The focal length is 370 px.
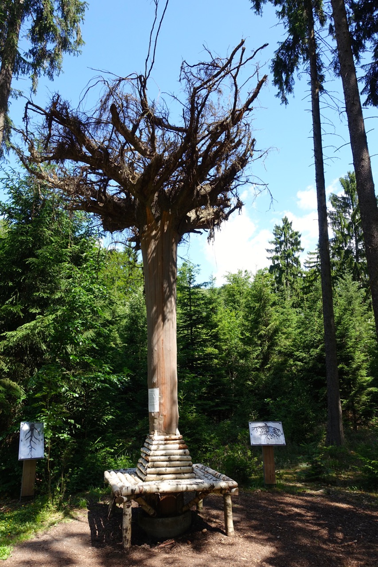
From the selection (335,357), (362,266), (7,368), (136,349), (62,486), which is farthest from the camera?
(362,266)

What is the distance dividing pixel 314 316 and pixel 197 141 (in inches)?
446

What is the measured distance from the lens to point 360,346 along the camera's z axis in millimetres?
13039

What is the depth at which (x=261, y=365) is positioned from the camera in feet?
48.5

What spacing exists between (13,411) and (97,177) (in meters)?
5.55

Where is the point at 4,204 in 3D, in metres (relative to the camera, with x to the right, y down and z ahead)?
(-4.60, -1.96, 9.30)

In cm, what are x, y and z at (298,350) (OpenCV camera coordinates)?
(434, 266, 1477)

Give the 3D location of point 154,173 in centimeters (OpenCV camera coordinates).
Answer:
(-46, -149, 503)

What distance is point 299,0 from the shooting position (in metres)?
10.9

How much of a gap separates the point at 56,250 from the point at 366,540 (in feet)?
26.1

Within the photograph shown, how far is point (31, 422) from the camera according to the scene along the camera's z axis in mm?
6652

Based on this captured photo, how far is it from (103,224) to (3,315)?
4.24 metres

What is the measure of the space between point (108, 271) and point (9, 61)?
6695 mm

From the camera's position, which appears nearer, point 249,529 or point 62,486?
point 249,529

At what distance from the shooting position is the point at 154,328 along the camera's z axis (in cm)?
516

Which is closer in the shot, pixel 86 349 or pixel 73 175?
pixel 73 175

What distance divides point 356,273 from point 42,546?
2109cm

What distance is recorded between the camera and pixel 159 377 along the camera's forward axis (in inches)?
195

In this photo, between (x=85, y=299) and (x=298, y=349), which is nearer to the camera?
(x=85, y=299)

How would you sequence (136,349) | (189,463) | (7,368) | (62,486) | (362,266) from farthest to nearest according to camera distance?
(362,266)
(136,349)
(7,368)
(62,486)
(189,463)

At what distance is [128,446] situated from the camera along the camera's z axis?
33.7ft

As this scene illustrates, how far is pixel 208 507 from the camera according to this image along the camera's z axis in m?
5.58

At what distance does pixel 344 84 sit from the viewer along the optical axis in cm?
680
